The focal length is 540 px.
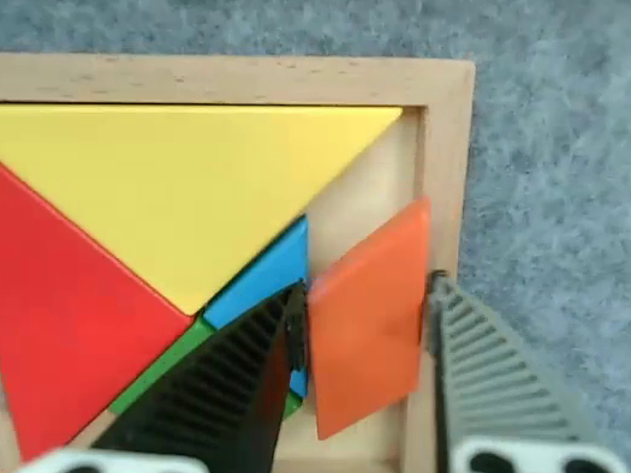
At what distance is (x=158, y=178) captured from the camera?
11.8 cm

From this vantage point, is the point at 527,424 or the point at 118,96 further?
the point at 118,96

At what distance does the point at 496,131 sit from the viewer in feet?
0.406

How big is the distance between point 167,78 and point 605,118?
0.097 m

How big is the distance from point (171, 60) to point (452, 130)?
0.060m

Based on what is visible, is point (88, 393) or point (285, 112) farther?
point (88, 393)

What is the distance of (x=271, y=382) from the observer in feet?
0.350

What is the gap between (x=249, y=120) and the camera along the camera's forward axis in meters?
0.114

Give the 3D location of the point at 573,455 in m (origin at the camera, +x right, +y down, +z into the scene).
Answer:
(0.036, 0.030, 0.076)

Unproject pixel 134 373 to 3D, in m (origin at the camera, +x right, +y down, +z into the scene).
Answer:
(-0.044, 0.034, 0.135)

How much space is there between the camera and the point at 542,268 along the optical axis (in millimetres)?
135

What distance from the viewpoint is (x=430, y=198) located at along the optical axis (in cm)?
12.1

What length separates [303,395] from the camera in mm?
139

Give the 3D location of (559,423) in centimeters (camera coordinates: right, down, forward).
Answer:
(3.7, 2.8, 8.3)

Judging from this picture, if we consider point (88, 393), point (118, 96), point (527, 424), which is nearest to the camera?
point (527, 424)

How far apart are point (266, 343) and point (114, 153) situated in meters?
0.051

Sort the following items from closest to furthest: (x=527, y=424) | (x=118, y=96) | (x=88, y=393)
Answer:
(x=527, y=424) → (x=118, y=96) → (x=88, y=393)

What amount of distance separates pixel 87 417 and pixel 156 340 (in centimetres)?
2.9

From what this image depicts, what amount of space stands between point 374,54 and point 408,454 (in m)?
0.103

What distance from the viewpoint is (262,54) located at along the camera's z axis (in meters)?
0.118

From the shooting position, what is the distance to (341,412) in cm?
13.2

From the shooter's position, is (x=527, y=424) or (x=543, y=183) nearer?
(x=527, y=424)

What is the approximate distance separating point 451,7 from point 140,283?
92 millimetres
